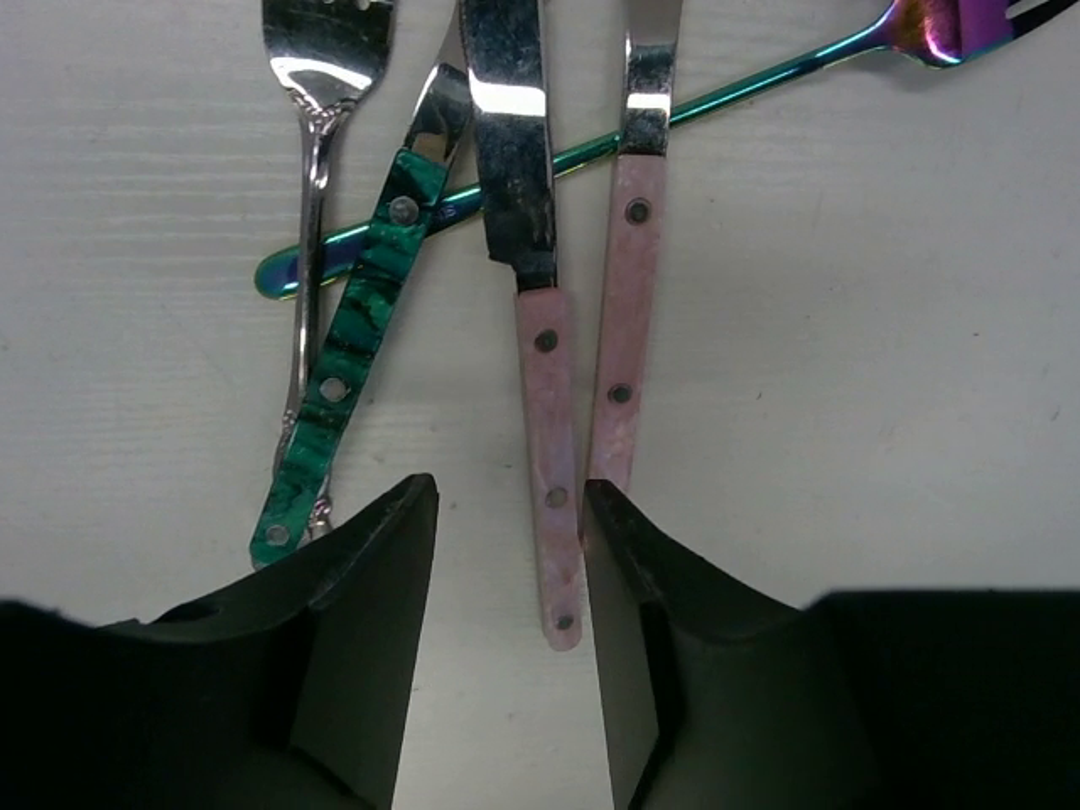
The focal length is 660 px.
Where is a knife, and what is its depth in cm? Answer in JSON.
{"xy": [414, 186], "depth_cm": 14.3}
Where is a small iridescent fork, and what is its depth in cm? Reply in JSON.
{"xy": [935, 32], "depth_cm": 13.9}
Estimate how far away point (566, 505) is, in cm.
18.6
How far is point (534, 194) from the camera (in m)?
0.150
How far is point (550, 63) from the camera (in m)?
0.145
